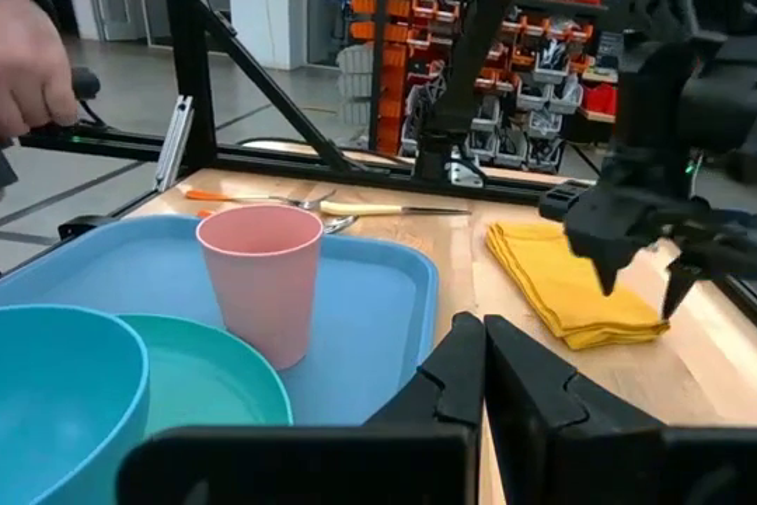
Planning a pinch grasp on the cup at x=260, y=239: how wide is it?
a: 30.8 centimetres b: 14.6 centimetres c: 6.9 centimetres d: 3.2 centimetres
c

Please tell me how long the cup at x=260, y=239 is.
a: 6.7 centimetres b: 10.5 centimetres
b

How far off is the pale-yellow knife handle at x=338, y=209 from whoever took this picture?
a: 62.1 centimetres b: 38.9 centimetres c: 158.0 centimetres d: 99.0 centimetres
a

